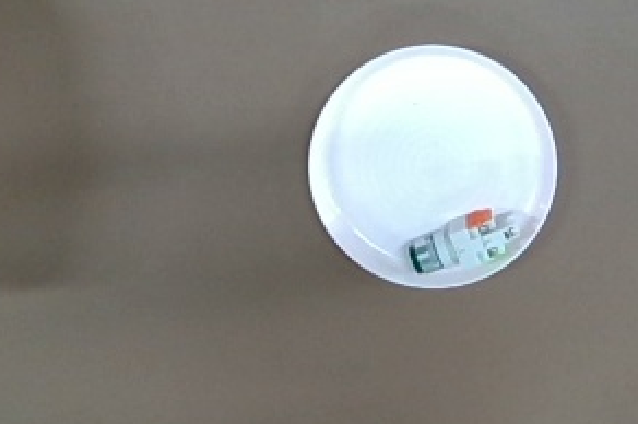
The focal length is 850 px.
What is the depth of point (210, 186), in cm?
65.5
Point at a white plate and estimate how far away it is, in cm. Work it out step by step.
Pixel: (431, 140)
Endpoints: (309, 167), (558, 167)
Apparent span = 558 − 309 = 249 px
Physical span ≈ 18.6 cm
Depth = focal length × physical span ÷ apparent span = 850 × 18.6 ÷ 249 = 63.5 cm
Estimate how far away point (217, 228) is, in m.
0.661
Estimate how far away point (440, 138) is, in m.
0.638
